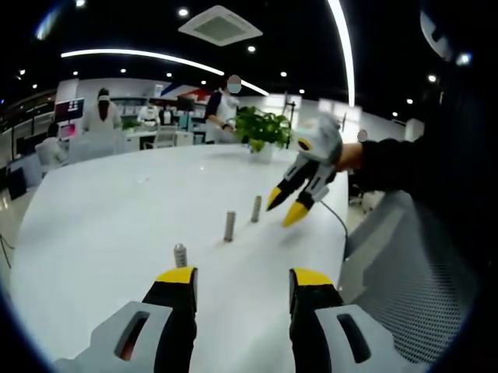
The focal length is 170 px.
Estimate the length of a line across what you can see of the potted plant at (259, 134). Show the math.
Real span ≈ 31.3 cm
Edges: (236, 128), (287, 143)
Apparent span = √((287 − 236)² + (143 − 128)²) = 53 px
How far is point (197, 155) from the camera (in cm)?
95.8
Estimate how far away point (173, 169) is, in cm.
64.5
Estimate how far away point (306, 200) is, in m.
0.26
